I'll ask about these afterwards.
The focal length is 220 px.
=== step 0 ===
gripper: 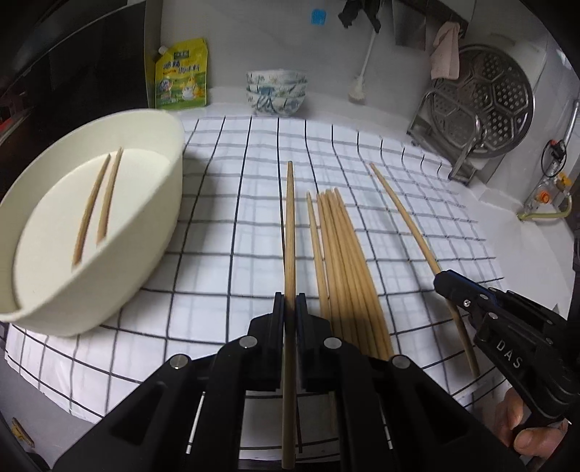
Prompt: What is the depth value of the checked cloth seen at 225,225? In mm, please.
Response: 213

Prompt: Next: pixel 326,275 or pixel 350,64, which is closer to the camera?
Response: pixel 326,275

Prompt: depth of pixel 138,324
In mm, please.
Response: 138

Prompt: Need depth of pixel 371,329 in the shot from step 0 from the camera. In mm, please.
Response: 167

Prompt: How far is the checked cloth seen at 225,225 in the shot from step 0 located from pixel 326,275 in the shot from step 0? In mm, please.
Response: 109

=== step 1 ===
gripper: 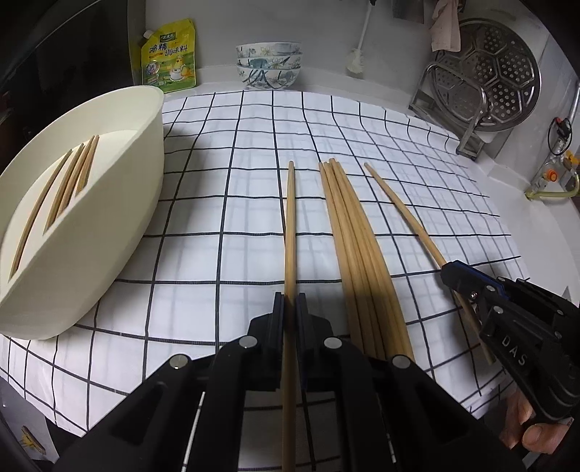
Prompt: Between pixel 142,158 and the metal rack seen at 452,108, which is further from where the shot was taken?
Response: metal rack seen at 452,108

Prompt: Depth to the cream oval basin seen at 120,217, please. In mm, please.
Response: 101

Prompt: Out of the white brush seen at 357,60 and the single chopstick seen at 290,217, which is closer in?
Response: single chopstick

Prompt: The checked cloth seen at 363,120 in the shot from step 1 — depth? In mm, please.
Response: 308

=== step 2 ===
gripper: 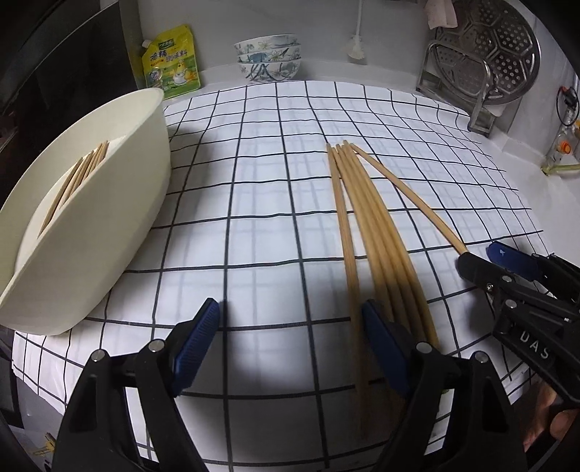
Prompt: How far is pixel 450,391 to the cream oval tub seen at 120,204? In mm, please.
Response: 227

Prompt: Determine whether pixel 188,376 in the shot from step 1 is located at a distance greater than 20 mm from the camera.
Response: yep

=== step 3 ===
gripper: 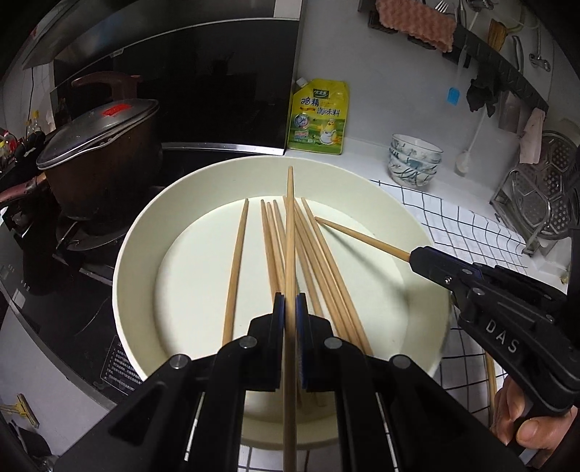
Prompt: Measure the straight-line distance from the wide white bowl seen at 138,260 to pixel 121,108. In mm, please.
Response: 183

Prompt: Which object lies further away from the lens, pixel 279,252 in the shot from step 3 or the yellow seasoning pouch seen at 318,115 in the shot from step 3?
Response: yellow seasoning pouch seen at 318,115 in the shot from step 3

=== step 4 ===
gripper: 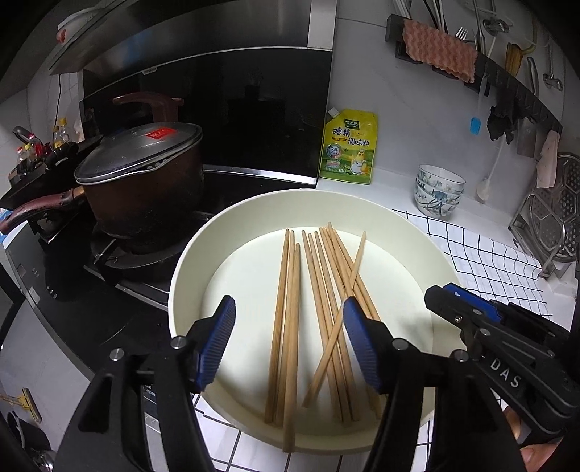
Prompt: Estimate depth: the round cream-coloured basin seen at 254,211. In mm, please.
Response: 277

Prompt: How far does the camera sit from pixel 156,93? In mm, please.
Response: 210

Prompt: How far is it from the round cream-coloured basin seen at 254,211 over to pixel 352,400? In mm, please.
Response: 238

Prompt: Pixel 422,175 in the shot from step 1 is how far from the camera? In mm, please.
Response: 251

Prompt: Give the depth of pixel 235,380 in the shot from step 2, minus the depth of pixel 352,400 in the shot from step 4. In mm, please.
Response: -57

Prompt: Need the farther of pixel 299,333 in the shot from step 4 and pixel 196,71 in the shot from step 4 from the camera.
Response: pixel 196,71 in the shot from step 4

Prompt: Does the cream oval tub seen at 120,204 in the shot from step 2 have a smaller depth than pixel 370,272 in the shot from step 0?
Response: yep

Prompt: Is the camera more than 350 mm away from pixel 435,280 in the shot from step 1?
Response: nope

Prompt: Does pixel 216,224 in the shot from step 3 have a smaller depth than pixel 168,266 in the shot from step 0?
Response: nope

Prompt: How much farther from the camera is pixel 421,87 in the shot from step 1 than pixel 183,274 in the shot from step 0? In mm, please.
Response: 224

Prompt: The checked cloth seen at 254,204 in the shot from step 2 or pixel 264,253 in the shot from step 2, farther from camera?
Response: checked cloth seen at 254,204 in the shot from step 2

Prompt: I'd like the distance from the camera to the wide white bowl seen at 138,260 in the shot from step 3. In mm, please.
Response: 165

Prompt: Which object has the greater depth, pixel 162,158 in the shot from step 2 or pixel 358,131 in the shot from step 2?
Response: pixel 358,131 in the shot from step 2

